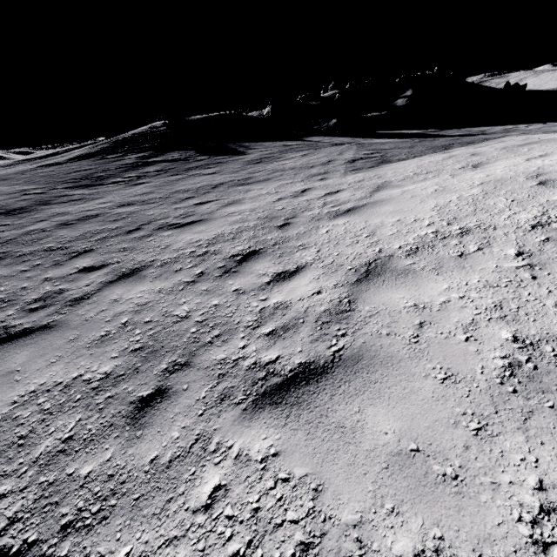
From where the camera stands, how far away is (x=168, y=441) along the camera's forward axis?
2.21 meters

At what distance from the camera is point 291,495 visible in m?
1.65

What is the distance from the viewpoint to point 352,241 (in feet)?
14.2

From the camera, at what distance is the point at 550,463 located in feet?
4.75

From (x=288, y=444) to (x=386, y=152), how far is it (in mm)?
12139

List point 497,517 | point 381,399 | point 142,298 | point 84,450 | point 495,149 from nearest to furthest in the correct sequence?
point 497,517 → point 381,399 → point 84,450 → point 142,298 → point 495,149

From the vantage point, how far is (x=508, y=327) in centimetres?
219

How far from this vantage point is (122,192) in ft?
36.9

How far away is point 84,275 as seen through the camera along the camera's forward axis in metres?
5.30

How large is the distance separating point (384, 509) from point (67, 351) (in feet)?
12.0

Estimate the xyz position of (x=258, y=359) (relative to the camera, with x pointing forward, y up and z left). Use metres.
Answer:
(2.72, -0.79, 0.19)

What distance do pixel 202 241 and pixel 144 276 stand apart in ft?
4.68

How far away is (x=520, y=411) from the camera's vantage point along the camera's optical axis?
1.68 meters

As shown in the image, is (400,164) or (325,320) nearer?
(325,320)

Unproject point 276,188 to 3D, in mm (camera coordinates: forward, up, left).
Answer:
(8945, 2893, 70)

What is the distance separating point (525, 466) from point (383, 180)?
6.90 m

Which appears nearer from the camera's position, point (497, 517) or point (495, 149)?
point (497, 517)

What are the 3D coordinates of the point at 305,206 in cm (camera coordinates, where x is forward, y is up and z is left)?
(664, 171, -63)

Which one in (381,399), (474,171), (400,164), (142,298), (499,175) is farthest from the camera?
(400,164)

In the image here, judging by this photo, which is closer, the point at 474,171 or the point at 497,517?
the point at 497,517

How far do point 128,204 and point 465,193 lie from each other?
31.5 feet

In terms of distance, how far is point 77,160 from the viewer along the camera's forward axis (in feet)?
63.5

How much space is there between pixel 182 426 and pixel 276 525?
109 cm
